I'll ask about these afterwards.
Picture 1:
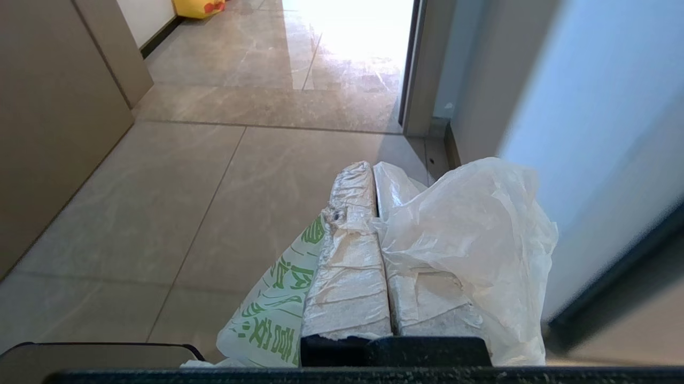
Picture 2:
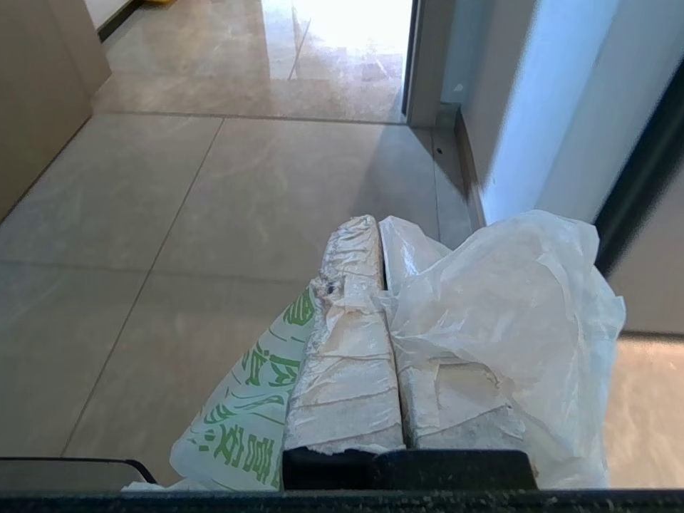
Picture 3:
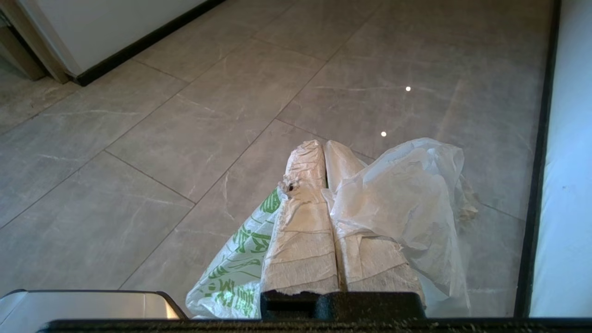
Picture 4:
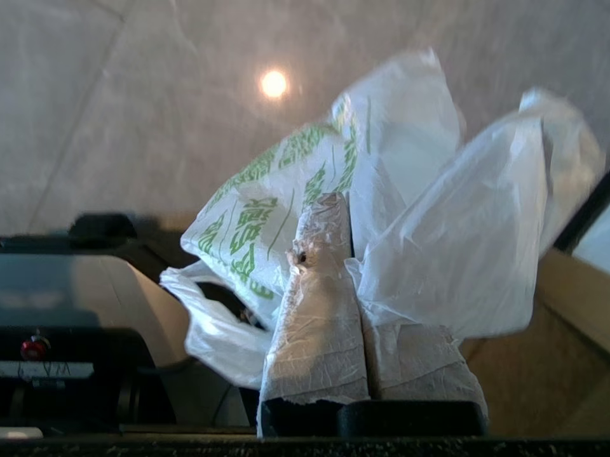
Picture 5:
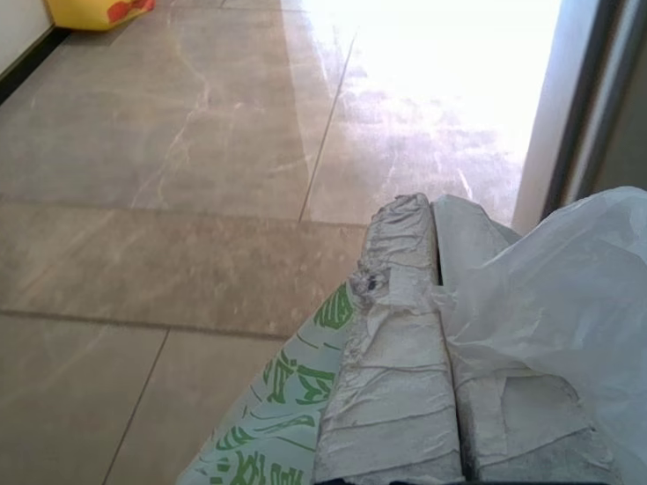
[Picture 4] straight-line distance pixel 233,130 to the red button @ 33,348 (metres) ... 0.42
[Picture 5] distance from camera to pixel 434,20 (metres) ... 1.56
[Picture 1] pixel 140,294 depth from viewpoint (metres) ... 0.79
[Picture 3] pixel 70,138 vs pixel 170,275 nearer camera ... pixel 170,275
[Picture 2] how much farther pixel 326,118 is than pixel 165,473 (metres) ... 0.68
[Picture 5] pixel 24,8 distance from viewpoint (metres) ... 1.46
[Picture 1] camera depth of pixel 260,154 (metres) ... 1.12
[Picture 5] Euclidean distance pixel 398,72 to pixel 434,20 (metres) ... 0.29
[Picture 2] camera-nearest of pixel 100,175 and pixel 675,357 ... pixel 675,357
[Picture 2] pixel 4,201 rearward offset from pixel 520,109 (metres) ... 0.25
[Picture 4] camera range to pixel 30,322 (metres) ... 0.50
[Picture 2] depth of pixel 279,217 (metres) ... 1.09
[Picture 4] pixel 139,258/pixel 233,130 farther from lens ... pixel 233,130
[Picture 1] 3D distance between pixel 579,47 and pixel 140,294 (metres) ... 0.96
